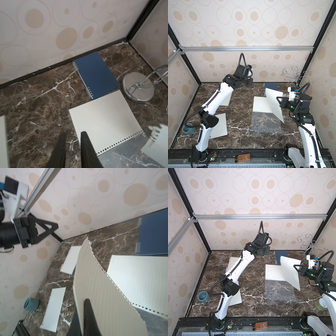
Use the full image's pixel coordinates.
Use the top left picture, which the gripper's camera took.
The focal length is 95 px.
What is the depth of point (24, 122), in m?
0.371
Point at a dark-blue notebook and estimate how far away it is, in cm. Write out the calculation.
Location: (95, 74)
Endpoints: (86, 55), (106, 94)
Span in the image = √((106 - 86)² + (94 - 55)²) = 44 px
Actual span ≈ 21.7 cm
Depth = focal length × actual span / span in the image = 95 × 21.7 / 44 = 46.9 cm
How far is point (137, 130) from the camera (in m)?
0.379
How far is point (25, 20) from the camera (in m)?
0.293
